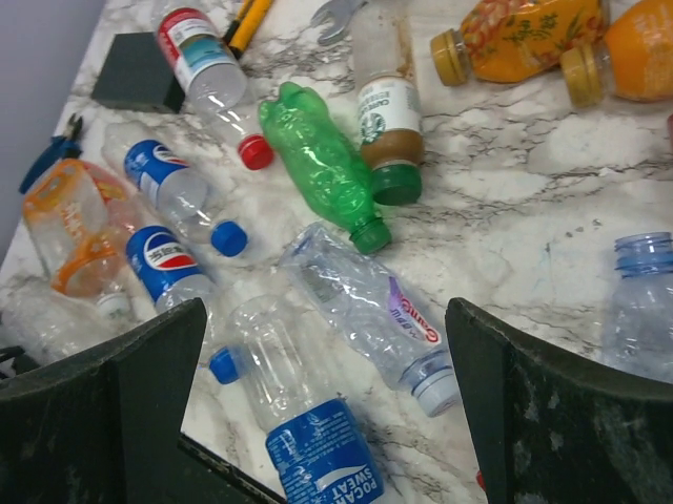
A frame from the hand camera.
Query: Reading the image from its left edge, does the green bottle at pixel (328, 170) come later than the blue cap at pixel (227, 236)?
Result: Yes.
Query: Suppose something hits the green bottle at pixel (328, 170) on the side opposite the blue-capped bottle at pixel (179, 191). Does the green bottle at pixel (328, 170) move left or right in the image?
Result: Left.
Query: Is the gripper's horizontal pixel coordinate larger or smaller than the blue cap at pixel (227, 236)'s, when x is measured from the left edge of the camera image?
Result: Larger.
